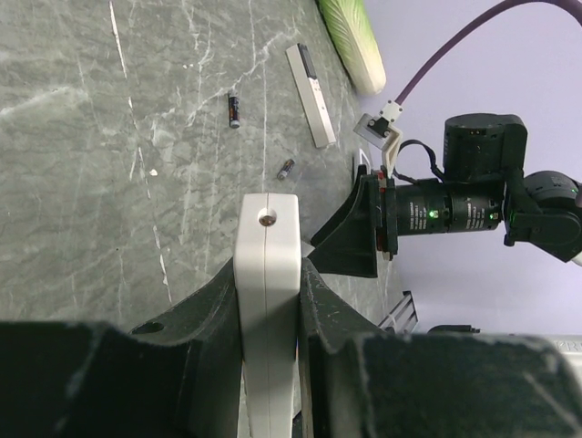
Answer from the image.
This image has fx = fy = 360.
Give me the direct distance from point column 228, row 92 to point column 393, row 45. In mm, please.
Roughly 557 mm.
Verify: point column 518, row 16 has smaller depth from the camera than point column 76, row 243.
No.
Distance of point column 28, row 419 from the lens? In mm, please.
Roughly 29 mm.
If I'm looking through this camera, how far away is point column 393, row 45? In mm, please.
Roughly 787 mm.
Calculate the distance from point column 28, row 419 to point column 66, row 89. In mm, please.
Roughly 262 mm.
Is point column 228, row 92 nearer the camera than point column 108, row 85, or is it the reverse?
Point column 108, row 85.
How far does the camera sit from point column 66, row 89? In mm, please.
Roughly 234 mm.
How far off is point column 108, row 85 from point column 76, row 243? In mm, please.
Roughly 121 mm.
